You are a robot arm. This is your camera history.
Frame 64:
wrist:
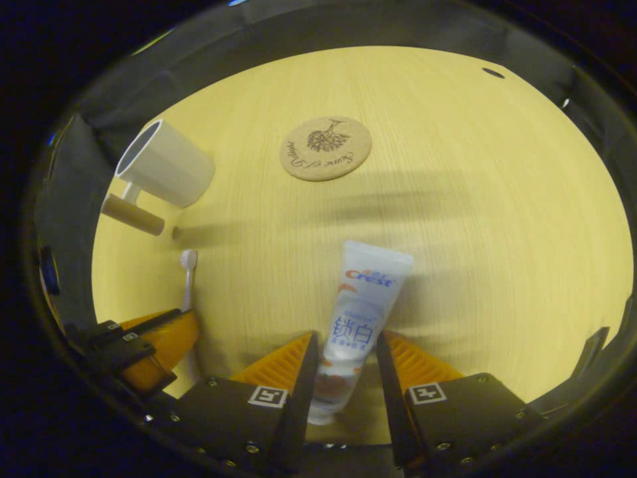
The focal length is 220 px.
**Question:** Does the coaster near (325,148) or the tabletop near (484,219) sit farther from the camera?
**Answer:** The coaster, by depth.

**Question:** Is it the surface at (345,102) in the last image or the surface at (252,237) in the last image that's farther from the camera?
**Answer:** The more distant is the surface at (345,102) in the last image.

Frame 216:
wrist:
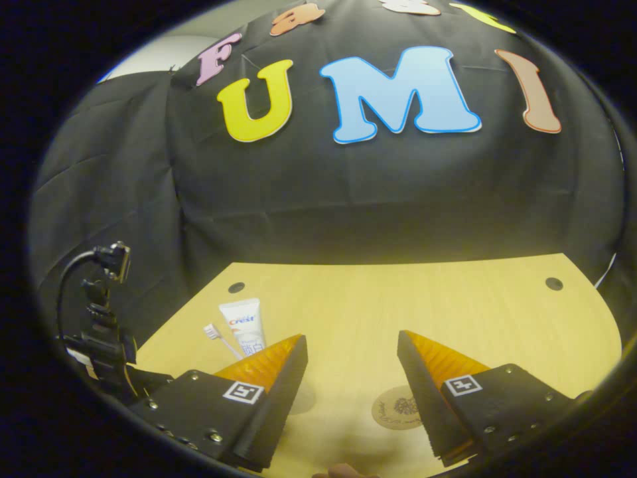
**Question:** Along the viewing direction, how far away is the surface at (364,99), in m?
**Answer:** It's roughly 0.415 m from the lens.

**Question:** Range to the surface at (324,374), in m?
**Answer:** Close to 0.269 m.

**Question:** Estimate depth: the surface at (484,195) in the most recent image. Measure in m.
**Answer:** 0.376 m from the camera.

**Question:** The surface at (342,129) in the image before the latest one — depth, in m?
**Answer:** 0.192 m from the camera.

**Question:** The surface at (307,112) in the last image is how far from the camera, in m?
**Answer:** The surface at (307,112) in the last image sits about 0.502 m away.

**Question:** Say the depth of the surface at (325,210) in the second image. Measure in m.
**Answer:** It's 0.597 m away.

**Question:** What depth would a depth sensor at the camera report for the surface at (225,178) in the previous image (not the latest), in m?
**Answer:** Looks like 0.218 m.

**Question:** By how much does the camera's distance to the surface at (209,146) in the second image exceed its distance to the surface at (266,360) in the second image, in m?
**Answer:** About 0.568 m.

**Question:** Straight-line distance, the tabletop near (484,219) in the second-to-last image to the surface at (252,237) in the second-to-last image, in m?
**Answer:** Approximately 0.201 m.

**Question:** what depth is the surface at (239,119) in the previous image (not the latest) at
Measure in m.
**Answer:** The surface at (239,119) in the previous image (not the latest) sits about 0.260 m away.

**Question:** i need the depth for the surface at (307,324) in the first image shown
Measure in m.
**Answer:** 0.152 m from the camera.

